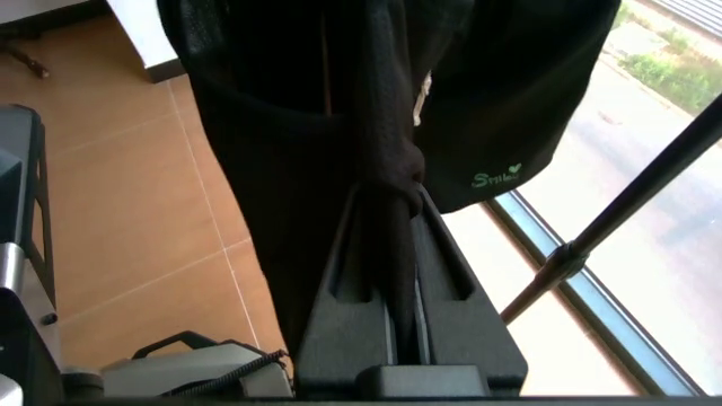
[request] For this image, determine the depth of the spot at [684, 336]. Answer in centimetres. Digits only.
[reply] 98.7
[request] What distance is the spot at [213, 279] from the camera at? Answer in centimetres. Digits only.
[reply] 123.2
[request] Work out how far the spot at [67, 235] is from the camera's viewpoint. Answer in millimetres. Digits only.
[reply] 1336
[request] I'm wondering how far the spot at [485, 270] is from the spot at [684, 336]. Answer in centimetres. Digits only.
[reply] 55.2
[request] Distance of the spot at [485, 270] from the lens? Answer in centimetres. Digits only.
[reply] 122.4
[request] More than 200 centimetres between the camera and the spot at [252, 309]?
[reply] No.
